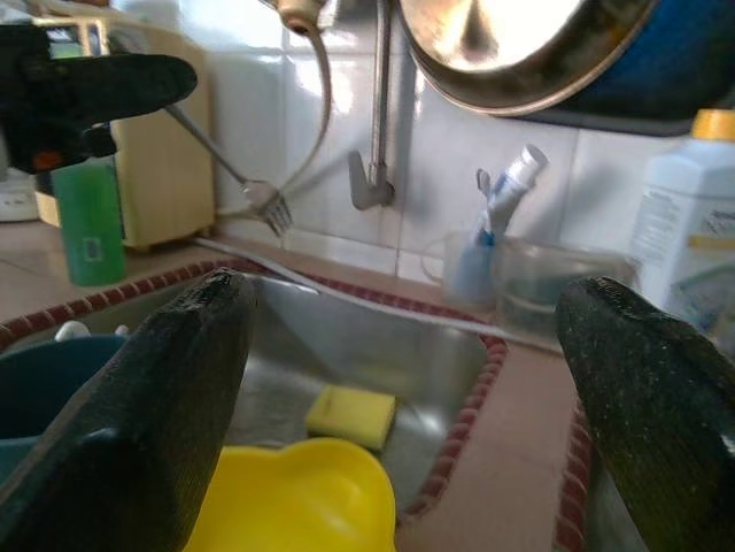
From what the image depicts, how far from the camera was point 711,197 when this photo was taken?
361mm

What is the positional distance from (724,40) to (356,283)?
427 millimetres

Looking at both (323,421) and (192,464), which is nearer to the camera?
(192,464)

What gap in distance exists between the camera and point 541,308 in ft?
1.384

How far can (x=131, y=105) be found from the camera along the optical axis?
0.255 metres

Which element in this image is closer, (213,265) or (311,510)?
(311,510)

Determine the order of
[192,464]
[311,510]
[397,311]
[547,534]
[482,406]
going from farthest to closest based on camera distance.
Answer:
[397,311], [482,406], [547,534], [311,510], [192,464]

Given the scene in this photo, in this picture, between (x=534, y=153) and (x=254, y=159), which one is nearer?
(x=534, y=153)

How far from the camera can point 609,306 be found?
82mm

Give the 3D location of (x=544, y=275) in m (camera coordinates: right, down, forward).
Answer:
(0.163, 0.004, 0.421)

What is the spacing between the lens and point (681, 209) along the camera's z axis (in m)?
0.374

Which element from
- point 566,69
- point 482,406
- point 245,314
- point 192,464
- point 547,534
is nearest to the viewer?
point 192,464

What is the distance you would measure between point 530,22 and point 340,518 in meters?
0.410

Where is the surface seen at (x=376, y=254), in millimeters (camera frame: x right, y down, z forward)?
(14, -22, 632)

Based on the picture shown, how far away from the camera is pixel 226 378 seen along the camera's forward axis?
0.269ft

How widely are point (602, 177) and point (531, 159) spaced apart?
0.107 m

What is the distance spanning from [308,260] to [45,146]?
438 mm

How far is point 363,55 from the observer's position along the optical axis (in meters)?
0.567

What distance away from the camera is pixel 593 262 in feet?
1.373

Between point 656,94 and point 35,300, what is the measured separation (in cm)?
63.5

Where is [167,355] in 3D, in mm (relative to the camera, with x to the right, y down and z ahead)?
(-28, 12, 65)

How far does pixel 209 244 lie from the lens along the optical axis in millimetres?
681

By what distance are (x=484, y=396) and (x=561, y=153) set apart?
280 millimetres
